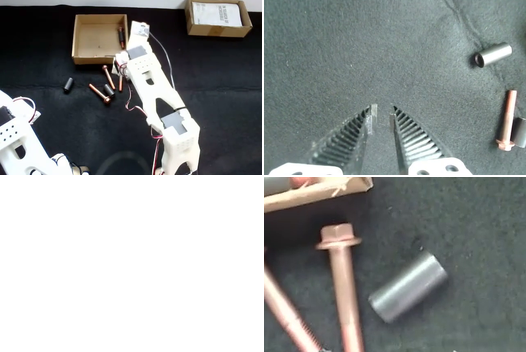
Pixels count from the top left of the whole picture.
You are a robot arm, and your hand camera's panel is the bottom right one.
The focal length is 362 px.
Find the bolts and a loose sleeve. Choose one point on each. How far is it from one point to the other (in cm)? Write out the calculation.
Bolts: pixel (272, 292), depth: about 17.4 cm
Loose sleeve: pixel (408, 287), depth: about 16.3 cm
Gap in the image plane: about 6.3 cm
Depth gap = 17.4 - 16.3 = 1.1 cm
Straight-line distance = sqrt(gap in the image plane^2 + depth gap^2) = sqrt(6.3^2 + 1.1^2) = 6.4 cm
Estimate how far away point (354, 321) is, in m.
0.175
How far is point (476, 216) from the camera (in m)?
0.163
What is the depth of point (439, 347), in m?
0.178
